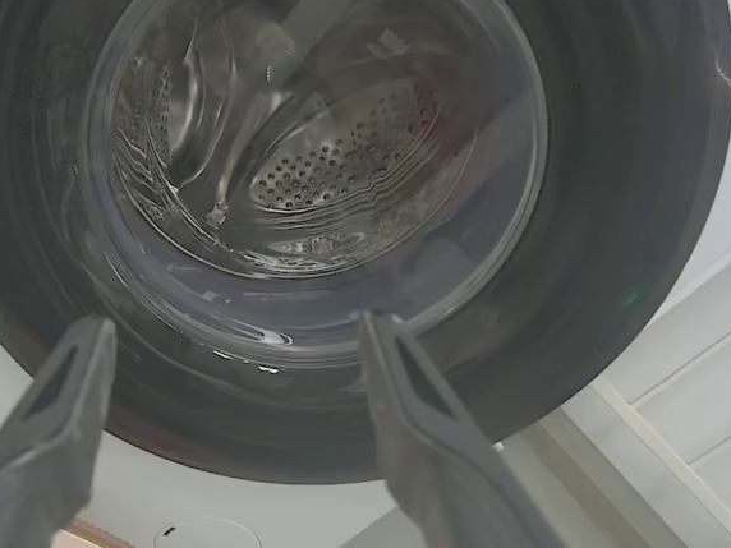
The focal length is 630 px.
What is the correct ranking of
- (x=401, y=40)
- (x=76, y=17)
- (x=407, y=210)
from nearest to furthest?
1. (x=76, y=17)
2. (x=401, y=40)
3. (x=407, y=210)

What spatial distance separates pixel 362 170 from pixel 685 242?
0.216m

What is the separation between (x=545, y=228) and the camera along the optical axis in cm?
44.4

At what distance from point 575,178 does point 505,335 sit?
4.64 inches

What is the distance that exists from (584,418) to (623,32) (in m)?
1.675

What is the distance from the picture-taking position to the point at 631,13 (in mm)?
362

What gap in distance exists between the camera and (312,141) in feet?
1.536

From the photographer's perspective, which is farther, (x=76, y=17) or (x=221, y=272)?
(x=221, y=272)

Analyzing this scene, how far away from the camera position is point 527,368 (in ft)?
1.557

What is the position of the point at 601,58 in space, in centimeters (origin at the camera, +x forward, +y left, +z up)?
(38.2, -12.9, 12.1)

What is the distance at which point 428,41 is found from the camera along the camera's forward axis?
0.422 m

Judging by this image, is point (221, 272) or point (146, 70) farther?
point (221, 272)

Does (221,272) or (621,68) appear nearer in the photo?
(621,68)

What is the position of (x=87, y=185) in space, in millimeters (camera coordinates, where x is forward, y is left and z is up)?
(415, 194, 62)

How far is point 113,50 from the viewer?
37.7 centimetres

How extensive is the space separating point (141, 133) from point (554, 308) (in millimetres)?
312

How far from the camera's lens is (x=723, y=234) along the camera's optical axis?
514 millimetres

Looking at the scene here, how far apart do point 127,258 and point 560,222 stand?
307 mm

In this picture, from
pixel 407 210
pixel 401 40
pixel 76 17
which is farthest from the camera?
pixel 407 210

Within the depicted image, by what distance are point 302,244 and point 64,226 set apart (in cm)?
18.9

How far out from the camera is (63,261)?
1.345ft

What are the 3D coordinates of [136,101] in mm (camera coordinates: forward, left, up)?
(412, 156, 119)

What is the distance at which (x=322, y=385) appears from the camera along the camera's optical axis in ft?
1.589
